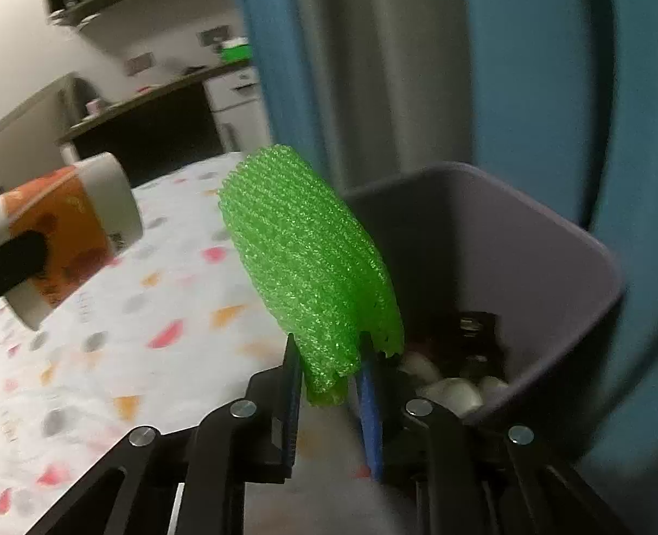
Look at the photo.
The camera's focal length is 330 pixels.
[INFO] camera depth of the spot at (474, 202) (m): 0.33
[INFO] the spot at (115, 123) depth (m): 1.27
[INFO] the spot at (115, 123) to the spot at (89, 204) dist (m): 1.61
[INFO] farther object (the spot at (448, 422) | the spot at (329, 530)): spot at (329, 530)
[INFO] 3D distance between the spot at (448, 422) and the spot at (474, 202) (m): 0.31
